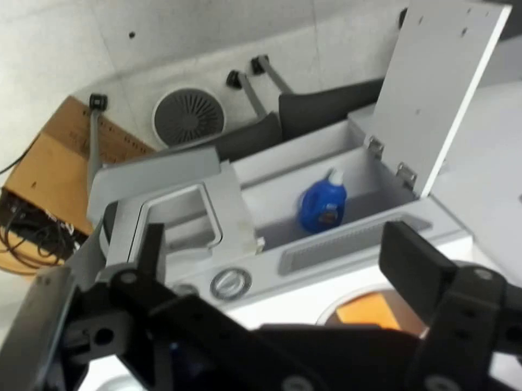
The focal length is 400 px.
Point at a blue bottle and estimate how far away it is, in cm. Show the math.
Location: (321, 213)
Edge pixels: (303, 196), (344, 206)
Size in the image = sqrt((344 - 303)^2 + (206 - 196)^2) = 42 px
Physical size ≈ 7.2 cm
Distance from the camera = focal length * physical size / size in the image = 400 * 7.2 / 42 = 68.6 cm
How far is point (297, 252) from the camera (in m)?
0.55
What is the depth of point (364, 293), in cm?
49.6
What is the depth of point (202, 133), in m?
1.31
